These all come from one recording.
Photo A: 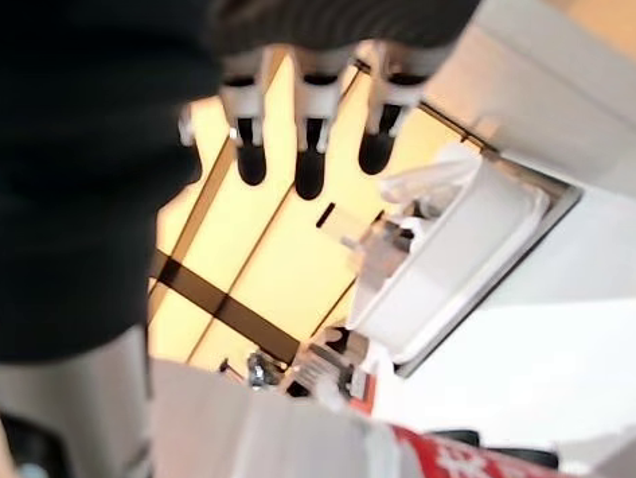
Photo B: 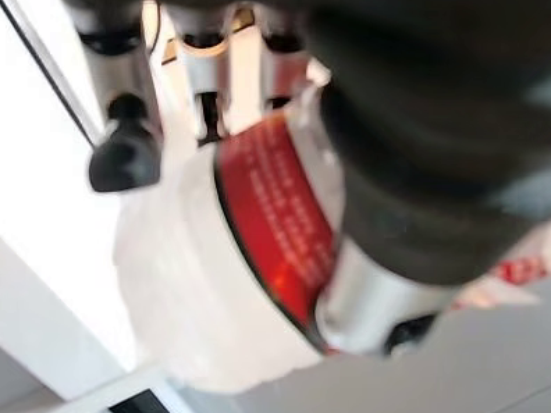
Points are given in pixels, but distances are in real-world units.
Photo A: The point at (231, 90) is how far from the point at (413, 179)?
I get 59.8 cm.

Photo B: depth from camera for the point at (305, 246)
Somewhere near 9.9 cm.

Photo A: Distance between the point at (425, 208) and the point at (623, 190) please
Estimated: 36.6 cm.

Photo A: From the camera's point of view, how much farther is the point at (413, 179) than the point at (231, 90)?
Just about 57.1 cm.

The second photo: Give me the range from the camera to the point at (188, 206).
10.7 cm.

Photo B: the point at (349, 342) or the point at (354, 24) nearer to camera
The point at (354, 24) is closest.

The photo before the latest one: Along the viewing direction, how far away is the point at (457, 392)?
That's 43.6 cm.

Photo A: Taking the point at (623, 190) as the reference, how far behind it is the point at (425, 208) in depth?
Close to 36.0 cm.

